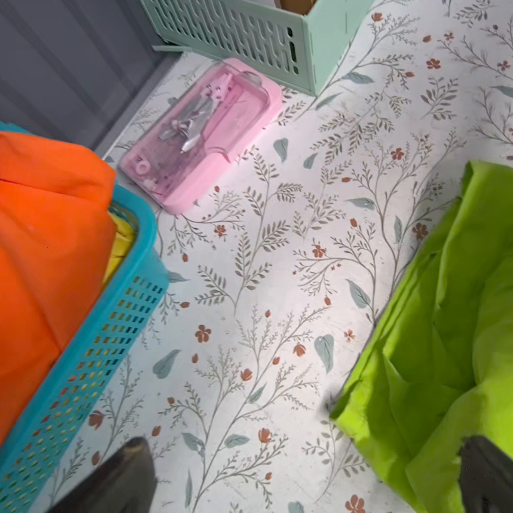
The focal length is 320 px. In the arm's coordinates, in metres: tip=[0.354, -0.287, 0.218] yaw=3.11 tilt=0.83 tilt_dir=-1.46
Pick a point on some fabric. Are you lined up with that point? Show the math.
Fabric: pixel (488, 356)
Going straight down, the gripper lands at: (337, 415)
Gap right in the picture ≈ 0.106 m
Gap up in the picture ≈ 0.037 m
Picture right, in the arm's axes = (cos(yaw), sin(yaw)) = (cos(3.11), sin(3.11)) = (-1.000, 0.032)
Picture up, in the arm's axes = (-sin(yaw), cos(yaw)) = (-0.032, -1.000)
Move = gap right × picture right + gap up × picture up = 0.106 × (-1.000, 0.032) + 0.037 × (-0.032, -1.000) = (-0.107, -0.034) m
Target = tip + move = (0.354, -0.287) + (-0.107, -0.034) = (0.247, -0.321) m
Distance to move = √((-0.107)² + (-0.034)²) = 0.112 m
Lined up (within 0.02 m)? 0.112 ≥ 0.02, so no
